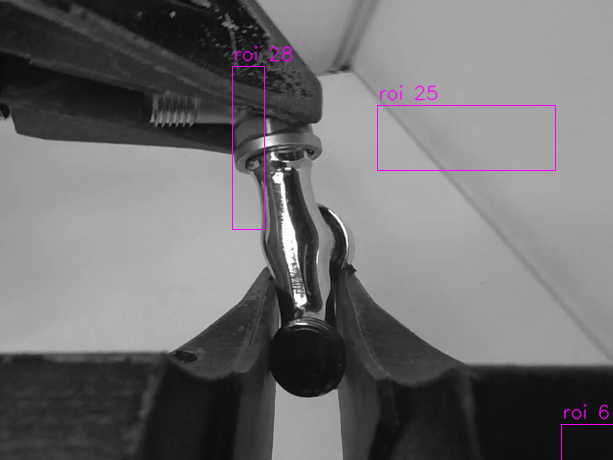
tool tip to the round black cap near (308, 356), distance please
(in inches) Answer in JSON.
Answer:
{"value_in": 1.9}
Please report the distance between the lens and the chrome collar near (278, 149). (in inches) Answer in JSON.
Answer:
{"value_in": 4.5}
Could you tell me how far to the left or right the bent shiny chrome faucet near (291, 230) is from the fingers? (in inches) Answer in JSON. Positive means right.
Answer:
{"right_in": -0.2}
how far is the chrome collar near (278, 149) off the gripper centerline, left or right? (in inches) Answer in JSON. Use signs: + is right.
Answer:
{"right_in": -0.3}
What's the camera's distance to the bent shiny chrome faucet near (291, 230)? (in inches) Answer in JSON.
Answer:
{"value_in": 4.5}
